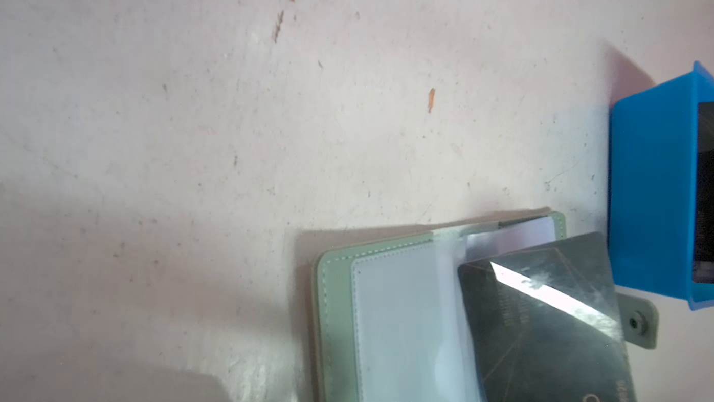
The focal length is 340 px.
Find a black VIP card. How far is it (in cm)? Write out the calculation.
Position in the image: (540, 300)
Edges: (476, 365), (622, 336)
Size in the image = √((622 - 476)² + (365 - 336)²) = 149 px
Actual size ≈ 6.4 cm
Distance from the camera = focal length × actual size / size in the image = 340 × 6.4 / 149 = 14.6 cm
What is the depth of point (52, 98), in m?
0.078
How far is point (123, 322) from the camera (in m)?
0.086
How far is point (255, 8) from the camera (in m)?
0.102
